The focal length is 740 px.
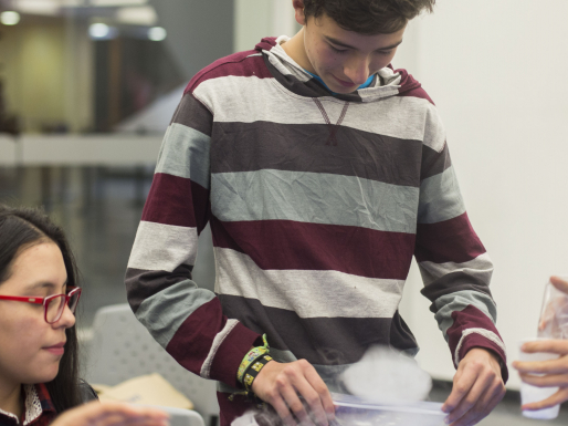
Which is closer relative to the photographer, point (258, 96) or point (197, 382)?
point (258, 96)

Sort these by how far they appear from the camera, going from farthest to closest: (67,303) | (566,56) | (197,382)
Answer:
(566,56), (197,382), (67,303)

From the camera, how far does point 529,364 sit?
0.98 metres

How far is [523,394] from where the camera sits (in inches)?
41.4

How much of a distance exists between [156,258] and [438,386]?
0.65 metres

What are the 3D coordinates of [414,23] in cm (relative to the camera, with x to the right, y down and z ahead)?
(69, -100, 387)

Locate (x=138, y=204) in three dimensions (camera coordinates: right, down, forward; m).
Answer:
(-0.84, -0.05, 4.37)

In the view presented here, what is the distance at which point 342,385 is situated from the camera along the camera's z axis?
1314mm

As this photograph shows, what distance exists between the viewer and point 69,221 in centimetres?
427

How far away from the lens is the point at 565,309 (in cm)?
110

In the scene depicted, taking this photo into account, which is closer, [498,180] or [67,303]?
[67,303]

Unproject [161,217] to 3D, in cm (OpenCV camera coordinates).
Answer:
(-21, 1, 128)

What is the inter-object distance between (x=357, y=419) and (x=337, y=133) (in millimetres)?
507

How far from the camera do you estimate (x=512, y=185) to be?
3.78 meters

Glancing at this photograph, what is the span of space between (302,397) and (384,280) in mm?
305

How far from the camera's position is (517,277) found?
3762mm

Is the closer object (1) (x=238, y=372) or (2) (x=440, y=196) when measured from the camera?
(1) (x=238, y=372)

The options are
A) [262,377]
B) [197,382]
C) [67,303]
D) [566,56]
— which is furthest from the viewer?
[566,56]

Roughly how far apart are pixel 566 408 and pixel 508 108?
5.36 ft

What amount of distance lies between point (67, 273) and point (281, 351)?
17.9 inches

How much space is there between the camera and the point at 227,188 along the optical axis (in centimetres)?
132

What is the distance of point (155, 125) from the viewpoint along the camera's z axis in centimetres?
428

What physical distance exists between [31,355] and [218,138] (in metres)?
0.49
